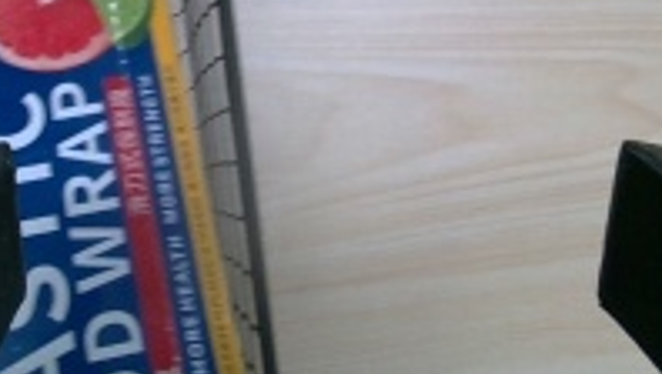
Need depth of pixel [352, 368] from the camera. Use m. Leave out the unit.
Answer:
0.262
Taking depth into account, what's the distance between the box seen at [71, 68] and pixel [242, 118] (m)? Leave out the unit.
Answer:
0.042
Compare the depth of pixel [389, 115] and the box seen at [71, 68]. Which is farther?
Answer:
pixel [389, 115]
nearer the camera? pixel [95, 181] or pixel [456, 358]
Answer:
pixel [95, 181]
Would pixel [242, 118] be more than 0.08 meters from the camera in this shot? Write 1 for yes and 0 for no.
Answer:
1
